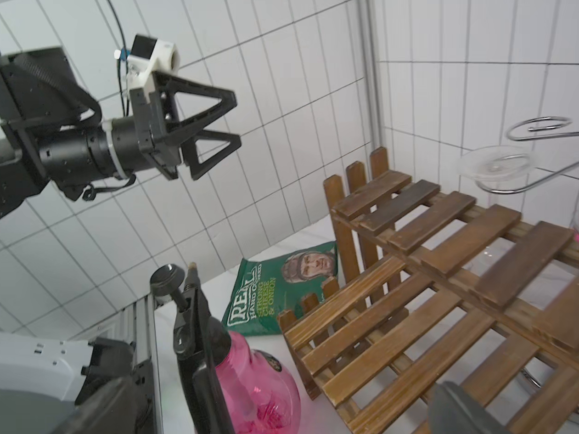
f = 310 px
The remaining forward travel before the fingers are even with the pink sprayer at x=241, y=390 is 19 cm.
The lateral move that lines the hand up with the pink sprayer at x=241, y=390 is 5 cm to the left.
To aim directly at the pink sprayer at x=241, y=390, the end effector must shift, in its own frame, down.
